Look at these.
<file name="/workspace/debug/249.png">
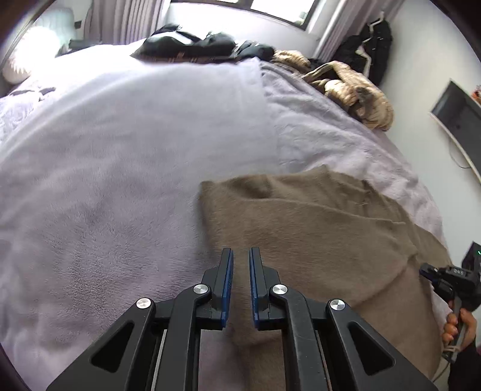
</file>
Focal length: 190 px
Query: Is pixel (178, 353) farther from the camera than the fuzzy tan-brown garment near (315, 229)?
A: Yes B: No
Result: B
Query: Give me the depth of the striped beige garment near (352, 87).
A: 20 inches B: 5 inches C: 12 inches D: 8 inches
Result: A
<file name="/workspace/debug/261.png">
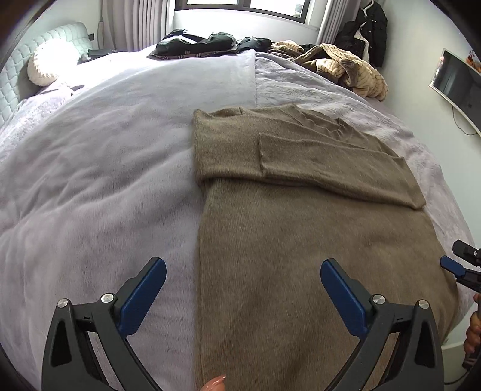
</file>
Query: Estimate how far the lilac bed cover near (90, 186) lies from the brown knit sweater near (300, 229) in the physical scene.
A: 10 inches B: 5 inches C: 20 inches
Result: A
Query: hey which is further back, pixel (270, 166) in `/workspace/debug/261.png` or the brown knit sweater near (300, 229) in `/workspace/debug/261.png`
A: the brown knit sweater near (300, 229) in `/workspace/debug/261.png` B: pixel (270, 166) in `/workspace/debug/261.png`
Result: B
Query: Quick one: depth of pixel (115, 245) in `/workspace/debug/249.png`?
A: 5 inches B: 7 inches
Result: A
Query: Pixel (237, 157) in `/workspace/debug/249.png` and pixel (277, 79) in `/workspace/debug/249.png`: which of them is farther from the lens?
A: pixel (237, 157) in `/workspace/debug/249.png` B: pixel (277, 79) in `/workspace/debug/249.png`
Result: B
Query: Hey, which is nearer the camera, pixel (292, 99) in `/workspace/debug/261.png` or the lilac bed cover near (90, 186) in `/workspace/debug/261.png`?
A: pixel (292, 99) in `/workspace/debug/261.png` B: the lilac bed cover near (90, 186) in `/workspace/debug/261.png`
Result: B
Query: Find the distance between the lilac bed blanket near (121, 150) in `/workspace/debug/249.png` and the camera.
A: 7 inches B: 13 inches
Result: A
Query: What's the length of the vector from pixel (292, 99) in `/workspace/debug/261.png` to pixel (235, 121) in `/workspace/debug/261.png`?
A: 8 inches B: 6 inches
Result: A
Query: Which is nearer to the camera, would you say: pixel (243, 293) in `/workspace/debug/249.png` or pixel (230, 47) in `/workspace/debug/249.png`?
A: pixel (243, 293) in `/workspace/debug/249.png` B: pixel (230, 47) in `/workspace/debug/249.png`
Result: A
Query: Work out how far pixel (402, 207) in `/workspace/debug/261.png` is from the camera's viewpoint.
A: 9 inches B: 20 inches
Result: A
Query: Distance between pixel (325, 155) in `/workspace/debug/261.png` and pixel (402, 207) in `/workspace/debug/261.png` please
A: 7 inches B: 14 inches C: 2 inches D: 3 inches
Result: A
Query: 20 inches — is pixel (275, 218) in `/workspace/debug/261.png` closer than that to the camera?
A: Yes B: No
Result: A
